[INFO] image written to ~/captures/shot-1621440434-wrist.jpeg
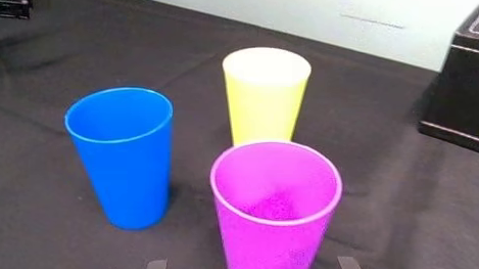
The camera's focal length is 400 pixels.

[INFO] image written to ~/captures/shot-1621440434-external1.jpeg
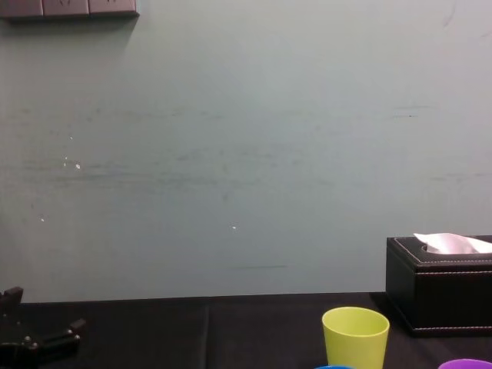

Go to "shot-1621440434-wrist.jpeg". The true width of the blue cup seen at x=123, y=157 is 53 millimetres.
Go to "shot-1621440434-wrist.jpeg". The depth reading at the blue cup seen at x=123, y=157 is 227 millimetres.
